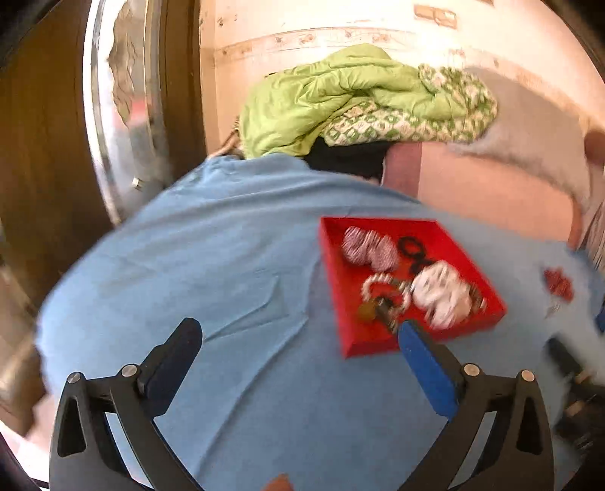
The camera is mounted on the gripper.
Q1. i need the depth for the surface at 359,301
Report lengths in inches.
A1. 11.1 in

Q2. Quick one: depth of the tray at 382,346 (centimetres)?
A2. 21.0 cm

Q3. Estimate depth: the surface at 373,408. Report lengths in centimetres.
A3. 17.2 cm

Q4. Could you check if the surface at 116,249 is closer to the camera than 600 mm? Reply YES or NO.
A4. YES

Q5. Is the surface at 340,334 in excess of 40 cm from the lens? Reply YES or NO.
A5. NO

